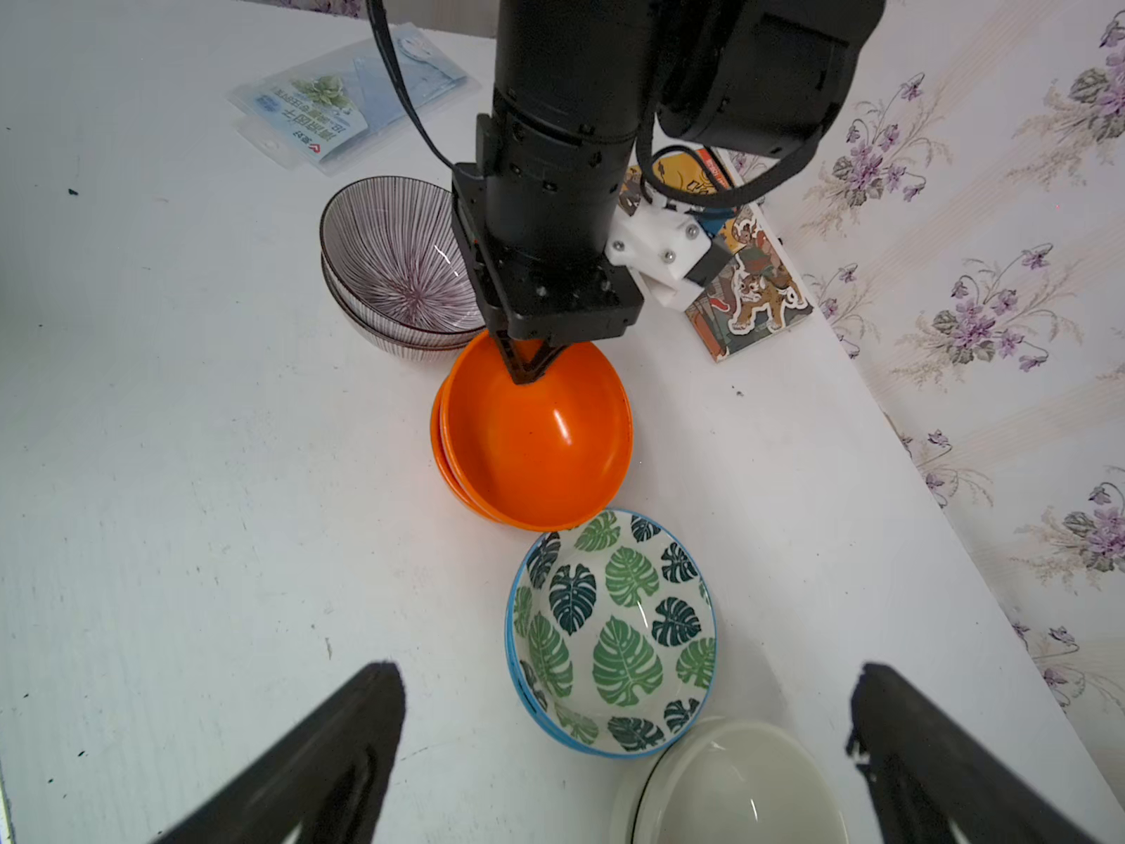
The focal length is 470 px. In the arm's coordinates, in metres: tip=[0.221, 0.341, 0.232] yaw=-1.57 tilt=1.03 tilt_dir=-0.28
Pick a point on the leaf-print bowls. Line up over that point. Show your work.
Leaf-print bowls: at (609, 628)
Going straight down, the gripper lands at: (456, 695)
Gap right in the image ≈ 0.086 m
Gap up in the image ≈ 0.036 m
Image right, in the arm's axes = (cos(yaw), sin(yaw)) = (cos(-1.57), sin(-1.57)) = (0.001, -1.000)
Image up, in the arm's axes = (-sin(yaw), cos(yaw)) = (1.000, 0.001)
Move = gap right × image right + gap up × image up = 0.086 × (0.001, -1.000) + 0.036 × (1.000, 0.001) = (0.036, -0.086) m
Goal = tip + move = (0.221, 0.341) + (0.036, -0.086) = (0.257, 0.255) m
Distance to move = √(0.036² + (-0.086)²) = 0.093 m
Lined up before moving (within 0.02 m)? 0.093 ≥ 0.02, so no
